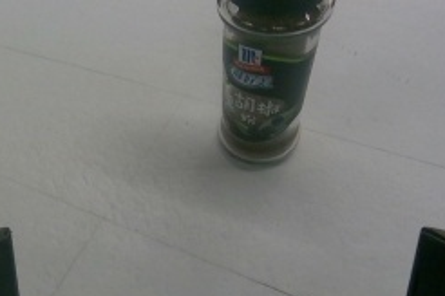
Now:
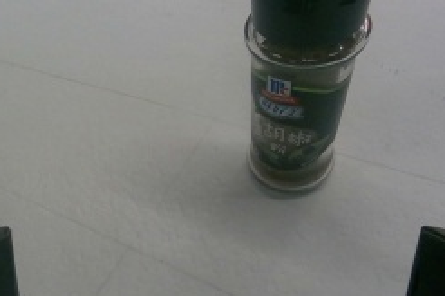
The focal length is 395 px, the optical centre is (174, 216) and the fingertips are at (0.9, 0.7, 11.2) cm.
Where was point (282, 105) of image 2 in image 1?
[253, 75]
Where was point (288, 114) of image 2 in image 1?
[258, 83]
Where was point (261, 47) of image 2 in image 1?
[233, 16]
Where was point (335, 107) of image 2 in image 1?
[302, 78]
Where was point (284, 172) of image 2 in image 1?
[254, 143]
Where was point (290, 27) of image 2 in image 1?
out of view
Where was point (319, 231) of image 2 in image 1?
[287, 200]
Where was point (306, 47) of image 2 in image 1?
[276, 15]
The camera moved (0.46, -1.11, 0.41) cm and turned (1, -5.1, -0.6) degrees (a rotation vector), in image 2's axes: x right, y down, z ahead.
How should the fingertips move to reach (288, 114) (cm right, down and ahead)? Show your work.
In image 1: (258, 83)
Lens distortion: small
With the camera's turn undone = (258, 83) rotated by (-1, 5.1, 0.6) degrees = (296, 89)
Disparity in y = 89 - 114 = -25 px
Pixels from centre = 89 - 216 = -127 px
Depth = (focal length * move down - pixels from centre * move ahead) / disparity = (395 * (-1.11) - (-127) * 0.41) / (-25) = (-438.45 - (-52.07)) / (-25) = -386.38 / (-25) = 15.5 cm
Right of the camera = (x - centre x) * depth / focal length = (288 - 174) * 15.5 / 395 = 4.5 cm
Down from the camera = (y - centre y) * depth / focal length = (114 - 216) * 15.5 / 395 = -4.0 cm
From the fingertips = (right, down, depth) - fingertips = (4.5, -4.0, 15.5) - (0.9, 0.7, 11.2) = (3.6, -4.7, 4.3) cm
Between the fingers? no
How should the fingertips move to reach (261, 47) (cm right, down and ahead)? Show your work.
In image 1: (233, 16)
Lens distortion: small
With the camera's turn undone = (233, 16) rotated by (-1, 5.1, 0.6) degrees = (271, 22)
Disparity in y = 22 - 47 = -25 px
Pixels from centre = 22 - 216 = -194 px
Depth = (focal length * move down - pixels from centre * move ahead) / disparity = (395 * (-1.11) - (-194) * 0.41) / (-25) = (-438.45 - (-79.54)) / (-25) = -358.91 / (-25) = 14.4 cm
Right of the camera = (x - centre x) * depth / focal length = (261 - 174) * 14.4 / 395 = 3.2 cm
Down from the camera = (y - centre y) * depth / focal length = (47 - 216) * 14.4 / 395 = -6.2 cm
From the fingertips = (right, down, depth) - fingertips = (3.2, -6.2, 14.4) - (0.9, 0.7, 11.2) = (2.3, -6.9, 3.2) cm
Between the fingers? no
